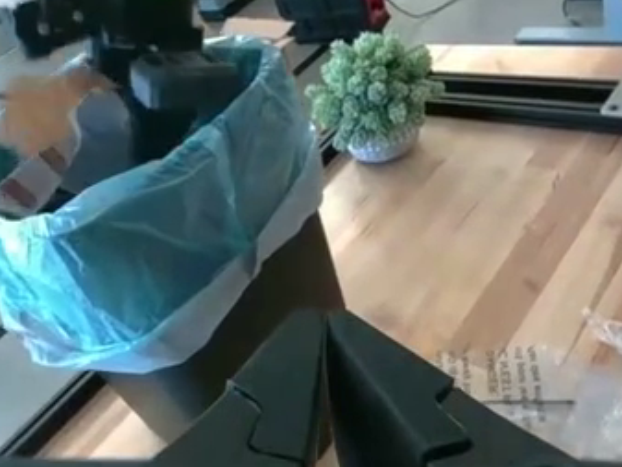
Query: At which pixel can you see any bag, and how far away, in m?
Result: (130,259), 0.284 m
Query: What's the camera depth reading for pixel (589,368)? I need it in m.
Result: 0.460 m
